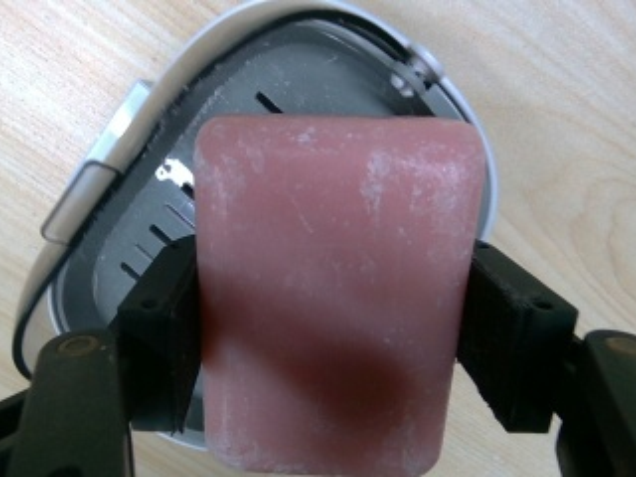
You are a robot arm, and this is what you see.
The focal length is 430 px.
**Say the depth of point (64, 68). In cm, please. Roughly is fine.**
14 cm

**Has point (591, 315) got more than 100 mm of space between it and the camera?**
yes

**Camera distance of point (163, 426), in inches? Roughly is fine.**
3 in

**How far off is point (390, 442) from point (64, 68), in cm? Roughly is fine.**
15 cm

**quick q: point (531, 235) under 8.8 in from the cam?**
yes

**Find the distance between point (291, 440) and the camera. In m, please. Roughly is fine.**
0.08 m

